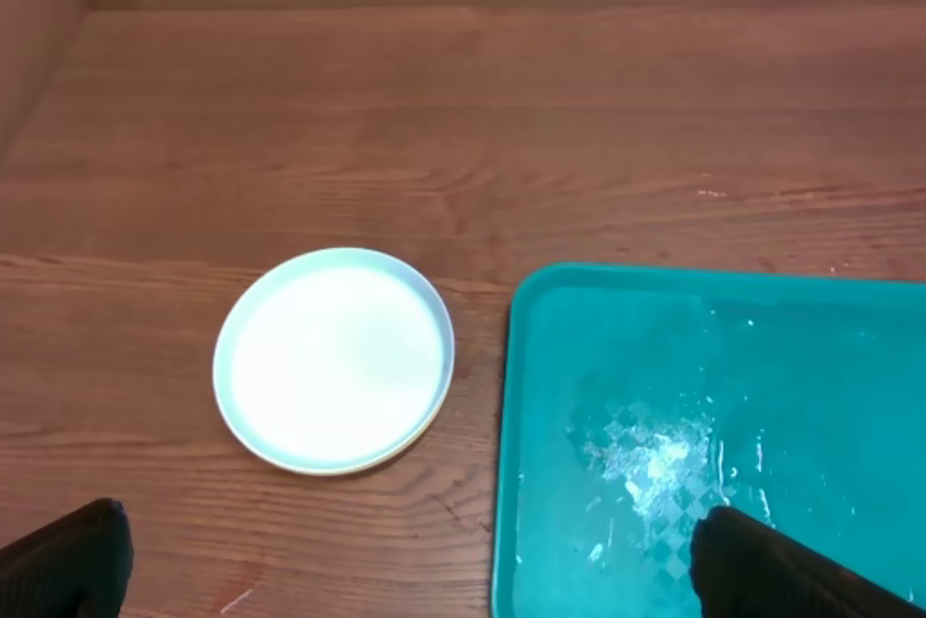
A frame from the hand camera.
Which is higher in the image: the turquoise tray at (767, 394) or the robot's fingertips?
the turquoise tray at (767, 394)
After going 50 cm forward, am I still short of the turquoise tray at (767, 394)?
no
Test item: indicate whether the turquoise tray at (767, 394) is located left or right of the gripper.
right
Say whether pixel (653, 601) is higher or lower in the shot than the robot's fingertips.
lower
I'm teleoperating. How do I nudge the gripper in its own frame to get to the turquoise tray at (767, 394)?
right 25.9 cm, down 15.9 cm, forward 28.9 cm
